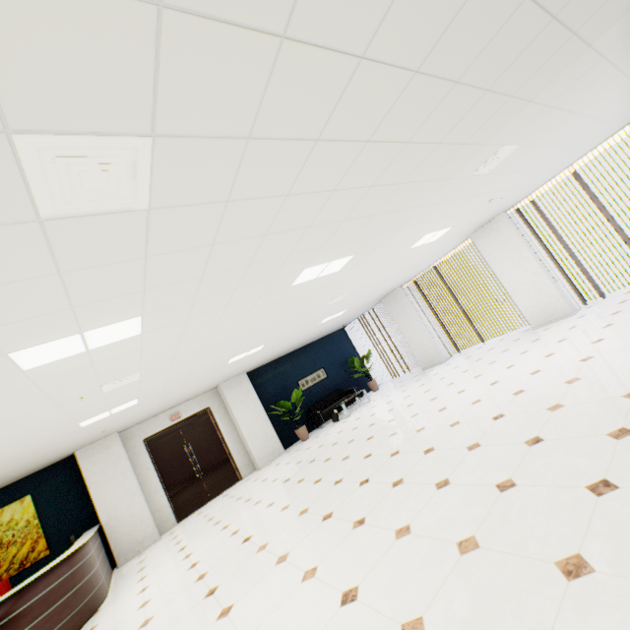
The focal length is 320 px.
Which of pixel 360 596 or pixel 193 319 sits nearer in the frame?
pixel 360 596

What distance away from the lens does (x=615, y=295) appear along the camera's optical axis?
7141mm

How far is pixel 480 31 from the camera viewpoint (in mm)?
1880

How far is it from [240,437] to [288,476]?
3.71 metres

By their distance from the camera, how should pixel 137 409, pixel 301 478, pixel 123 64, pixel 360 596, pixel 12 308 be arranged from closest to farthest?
pixel 123 64, pixel 12 308, pixel 360 596, pixel 301 478, pixel 137 409

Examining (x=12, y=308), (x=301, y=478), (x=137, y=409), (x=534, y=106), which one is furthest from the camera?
(x=137, y=409)

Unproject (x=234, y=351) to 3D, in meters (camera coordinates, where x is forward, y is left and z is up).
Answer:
(6.87, 1.75, -0.81)

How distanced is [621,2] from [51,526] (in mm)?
12601

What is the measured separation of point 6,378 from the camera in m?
2.79

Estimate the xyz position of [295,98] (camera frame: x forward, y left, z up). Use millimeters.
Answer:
(1648, 100, 1131)

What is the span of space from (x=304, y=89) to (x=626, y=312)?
7041mm

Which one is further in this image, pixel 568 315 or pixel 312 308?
pixel 568 315

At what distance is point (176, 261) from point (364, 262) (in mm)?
3648

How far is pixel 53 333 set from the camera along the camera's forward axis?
2.51 m

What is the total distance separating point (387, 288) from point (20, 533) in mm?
11281

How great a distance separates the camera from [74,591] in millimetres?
5309

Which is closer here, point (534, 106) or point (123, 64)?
point (123, 64)

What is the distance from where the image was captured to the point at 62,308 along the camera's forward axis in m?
2.28

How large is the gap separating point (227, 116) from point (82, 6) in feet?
2.14

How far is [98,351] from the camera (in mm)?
3275

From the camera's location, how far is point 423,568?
8.10ft

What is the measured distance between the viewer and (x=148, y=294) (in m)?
2.72

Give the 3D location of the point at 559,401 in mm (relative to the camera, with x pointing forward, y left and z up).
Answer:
(3867, -3003, -1057)
